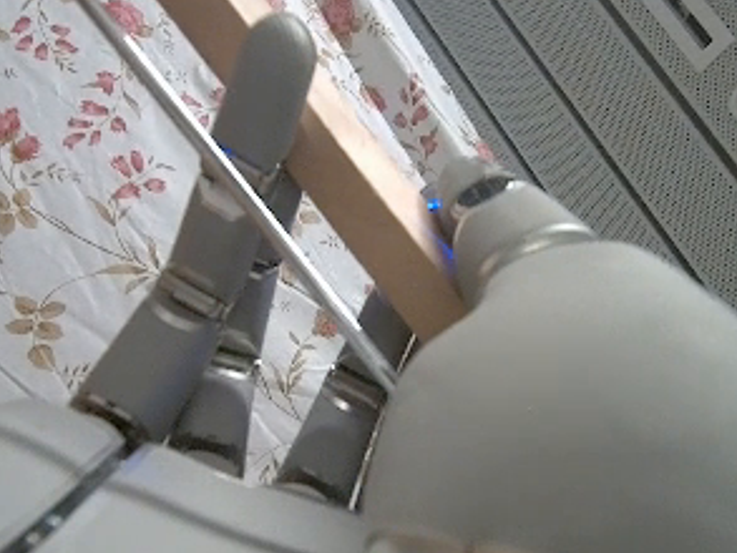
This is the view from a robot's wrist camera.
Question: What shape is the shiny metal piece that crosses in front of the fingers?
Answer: Long, thin and straight

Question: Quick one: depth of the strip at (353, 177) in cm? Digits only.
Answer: 12.3

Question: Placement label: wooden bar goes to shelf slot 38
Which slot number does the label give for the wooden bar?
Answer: Slot 38

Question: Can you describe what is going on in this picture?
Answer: A grey robotic hand with jointed fingers is around a light wooden bar, with a thin metal rod running across the fingers. Behind it is a white fabric with pink flowers and brown leaves, and a grey perforated surface fills the upper right.

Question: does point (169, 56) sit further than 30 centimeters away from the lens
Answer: Yes.

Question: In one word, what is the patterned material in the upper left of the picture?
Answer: Fabric

